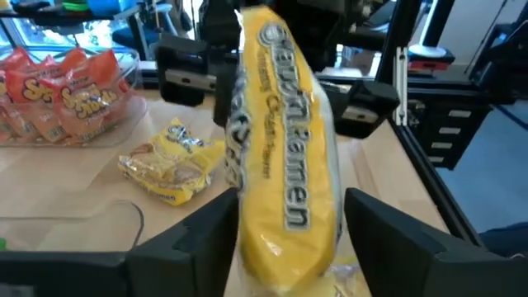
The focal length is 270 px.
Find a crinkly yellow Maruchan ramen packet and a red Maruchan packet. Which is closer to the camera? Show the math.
Crinkly yellow Maruchan ramen packet: at (281, 153), depth ≈ 9.4 cm
Red Maruchan packet: at (91, 97), depth ≈ 42.1 cm
Comparison: 9.4 < 42.1
Answer: crinkly yellow Maruchan ramen packet
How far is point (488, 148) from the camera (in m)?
1.924
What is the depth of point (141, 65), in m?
0.688
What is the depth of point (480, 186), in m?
1.606
